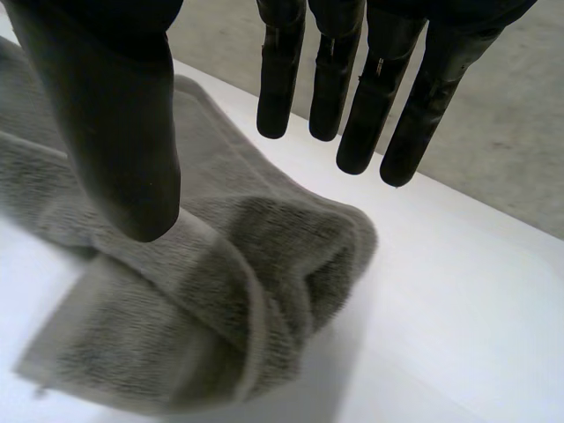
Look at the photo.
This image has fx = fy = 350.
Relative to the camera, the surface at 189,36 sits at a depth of 83 centimetres.
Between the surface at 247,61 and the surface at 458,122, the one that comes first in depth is the surface at 458,122.
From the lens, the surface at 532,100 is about 59 centimetres away.
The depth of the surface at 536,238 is 58 centimetres.
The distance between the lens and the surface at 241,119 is 65 centimetres.
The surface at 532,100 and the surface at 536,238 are 23 centimetres apart.
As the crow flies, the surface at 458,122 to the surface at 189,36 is 63 centimetres.
